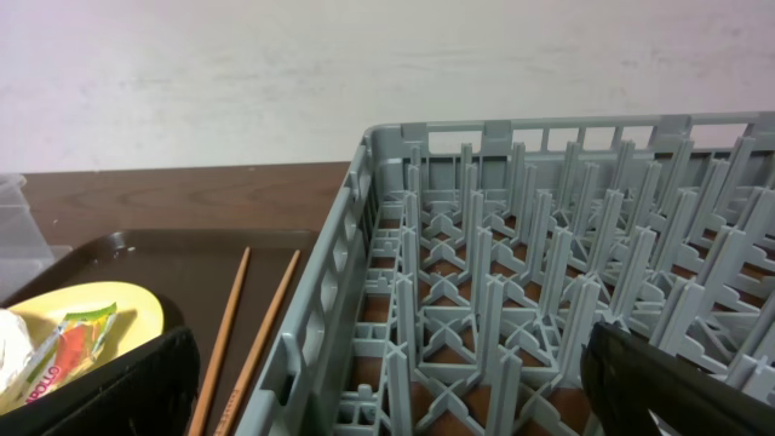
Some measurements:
Query: how far do I still have to push forward to be even with the yellow plate at x=138, y=325
1) 33.5 cm
2) 18.8 cm
3) 59.8 cm
Result: 2) 18.8 cm
Query: What's the sideways correction so the jaws line up with the yellow plate at x=138, y=325?
1) 20.8 cm to the right
2) 20.8 cm to the left
Result: 2) 20.8 cm to the left
